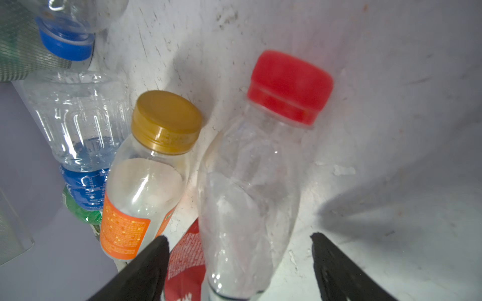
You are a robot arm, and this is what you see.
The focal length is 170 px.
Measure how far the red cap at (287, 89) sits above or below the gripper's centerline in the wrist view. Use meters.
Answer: Target offset 0.077 meters up.
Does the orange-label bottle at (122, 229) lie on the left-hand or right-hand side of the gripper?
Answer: Left, no doubt.
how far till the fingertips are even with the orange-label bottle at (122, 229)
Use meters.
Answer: It's 0.029 meters.
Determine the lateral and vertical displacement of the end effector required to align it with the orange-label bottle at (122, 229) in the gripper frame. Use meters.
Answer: You'd move 0.088 meters left and 0.026 meters down.
